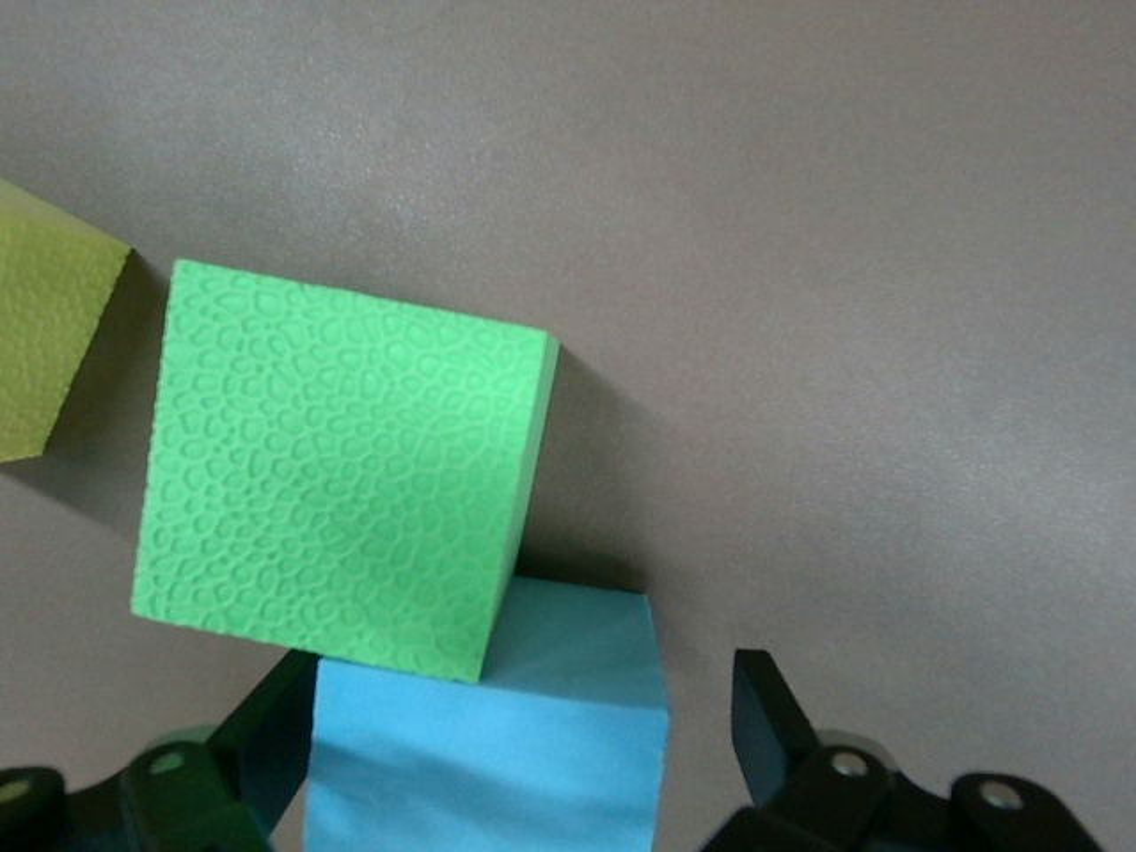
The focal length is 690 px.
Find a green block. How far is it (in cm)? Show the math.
Pixel: (345, 444)
Edge pixels: (299, 646), (369, 296)
Apparent size = √((369 - 299)² + (646 - 296)²) = 357 px
Actual size ≈ 5.9 cm
Distance = focal length · actual size / apparent size = 690 · 5.9 / 357 = 11.4 cm
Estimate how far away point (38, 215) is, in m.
0.149
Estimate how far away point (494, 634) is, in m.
0.137
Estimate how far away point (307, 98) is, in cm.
16.5
